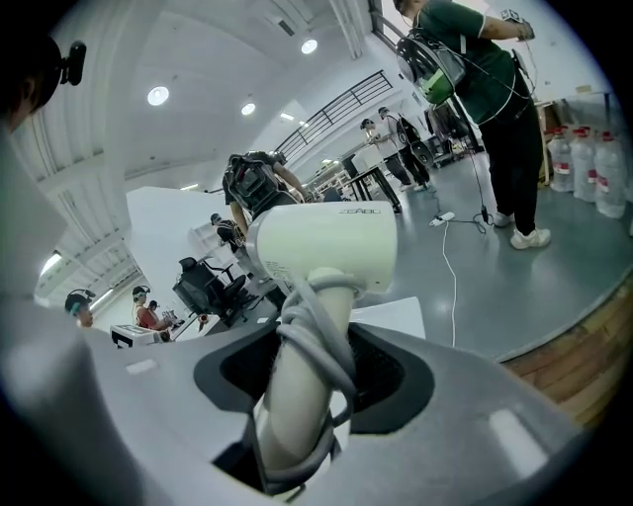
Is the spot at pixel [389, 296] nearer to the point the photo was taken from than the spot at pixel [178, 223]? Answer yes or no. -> yes
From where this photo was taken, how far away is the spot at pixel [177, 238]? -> 2.55 m
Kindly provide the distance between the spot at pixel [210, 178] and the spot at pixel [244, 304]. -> 7.67 m
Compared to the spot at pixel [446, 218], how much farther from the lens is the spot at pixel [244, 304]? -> 1.00 m
